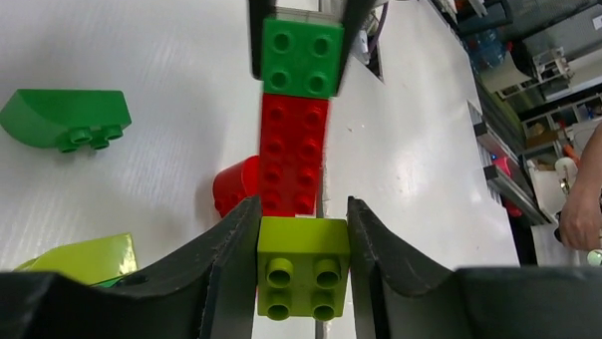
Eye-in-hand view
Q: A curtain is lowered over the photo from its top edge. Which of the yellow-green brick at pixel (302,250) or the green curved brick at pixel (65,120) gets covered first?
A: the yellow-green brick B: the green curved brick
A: B
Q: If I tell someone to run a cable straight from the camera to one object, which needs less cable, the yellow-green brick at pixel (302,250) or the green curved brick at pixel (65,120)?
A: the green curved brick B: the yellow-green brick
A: B
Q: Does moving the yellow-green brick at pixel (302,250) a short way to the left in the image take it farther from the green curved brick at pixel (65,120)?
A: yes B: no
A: B
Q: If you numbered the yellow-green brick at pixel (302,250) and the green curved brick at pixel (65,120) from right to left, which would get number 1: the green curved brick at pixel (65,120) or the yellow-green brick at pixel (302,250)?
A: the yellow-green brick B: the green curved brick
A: A
